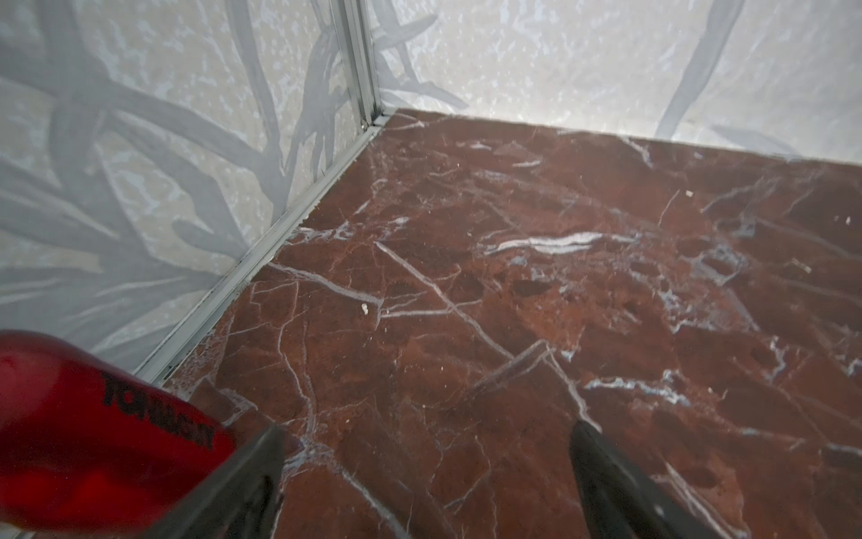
For alignment with the red spray bottle at (x=106, y=448), what lateral step should the arm take?

left by 11 centimetres

Depth reading at the red spray bottle at (x=106, y=448)?

10 centimetres

